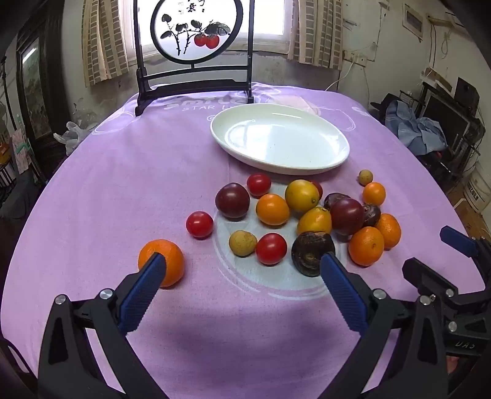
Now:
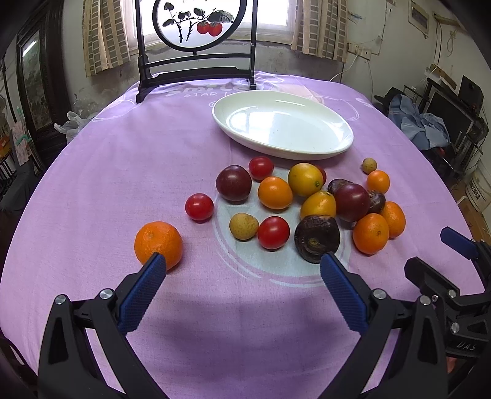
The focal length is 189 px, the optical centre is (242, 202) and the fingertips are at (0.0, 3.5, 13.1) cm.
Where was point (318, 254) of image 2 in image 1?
[314, 268]
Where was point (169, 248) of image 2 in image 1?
[171, 265]
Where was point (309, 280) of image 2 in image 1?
[305, 293]
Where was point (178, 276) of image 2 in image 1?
[180, 291]
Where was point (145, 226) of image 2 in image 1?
[148, 244]
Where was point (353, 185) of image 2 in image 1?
[348, 200]
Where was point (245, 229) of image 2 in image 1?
[243, 246]
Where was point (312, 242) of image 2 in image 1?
[308, 257]
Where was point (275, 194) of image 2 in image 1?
[272, 210]
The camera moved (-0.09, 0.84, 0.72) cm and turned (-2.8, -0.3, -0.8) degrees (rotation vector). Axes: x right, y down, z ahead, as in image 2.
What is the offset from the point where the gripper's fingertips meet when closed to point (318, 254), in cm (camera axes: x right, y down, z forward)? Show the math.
Same point in image 1: (314, 268)
Lens distortion: small
Without the rotation = (314, 268) rotated by (2.8, 0.3, 0.8) degrees = (313, 259)
Disparity in x = 313 - 318 = -5 px, too small to triangulate
Depth by eye: about 15.6 cm
Right of the camera: about 6.8 cm
Down from the camera: about 4.7 cm
Offset = (right, down, depth) - fingertips = (6.8, 4.7, 15.6) - (0.0, 3.5, 13.1) = (6.8, 1.2, 2.5) cm
If I closed now, would that point be between the fingertips? no
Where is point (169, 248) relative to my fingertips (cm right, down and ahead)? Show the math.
Same point in image 1: (171, 265)
Lens distortion: small
Without the rotation = (171, 265) rotated by (2.8, 0.3, 0.8) degrees = (172, 254)
Disparity in y = 254 - 248 = 6 px, too small to triangulate
Depth by eye: about 14.5 cm
Right of the camera: about -6.1 cm
Down from the camera: about 3.8 cm
Offset = (right, down, depth) - fingertips = (-6.1, 3.8, 14.5) - (0.0, 3.5, 13.1) = (-6.1, 0.3, 1.4) cm
If I closed now, would that point be between the fingertips? no
